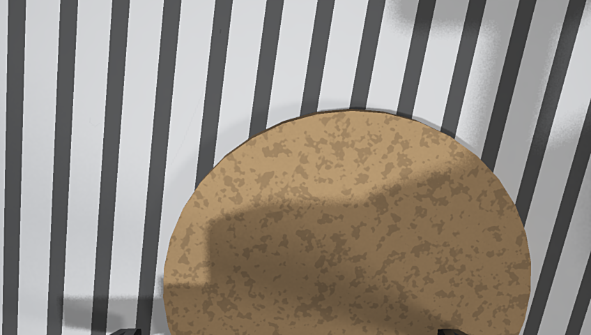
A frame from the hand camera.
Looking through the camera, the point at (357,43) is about 4.4 inches away.
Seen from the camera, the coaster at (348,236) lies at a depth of 4.7 inches.
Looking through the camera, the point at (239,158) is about 4.5 inches away.
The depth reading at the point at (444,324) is 4.9 inches.
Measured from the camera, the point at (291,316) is 4.9 inches away.
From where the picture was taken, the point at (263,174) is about 4.5 inches away.
